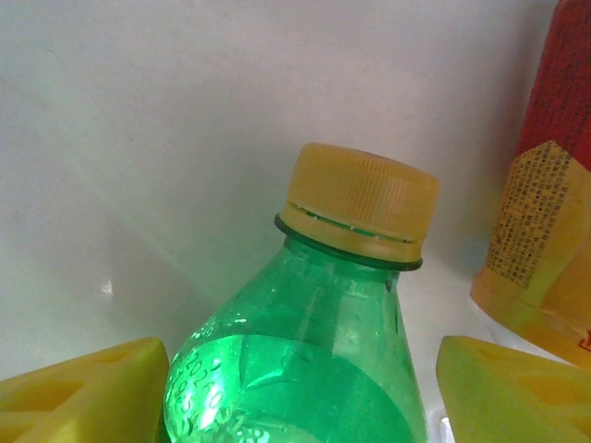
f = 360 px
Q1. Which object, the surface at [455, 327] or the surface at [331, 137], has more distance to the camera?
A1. The surface at [455, 327]

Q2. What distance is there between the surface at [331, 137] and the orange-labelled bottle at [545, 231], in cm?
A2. 5.8 cm

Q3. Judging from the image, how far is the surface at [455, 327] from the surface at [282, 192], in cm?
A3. 8.0 cm

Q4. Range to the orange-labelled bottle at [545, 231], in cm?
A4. 8.5 cm

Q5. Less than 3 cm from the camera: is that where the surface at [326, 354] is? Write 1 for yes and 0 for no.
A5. 0

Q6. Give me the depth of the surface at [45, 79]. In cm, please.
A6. 8.7 cm

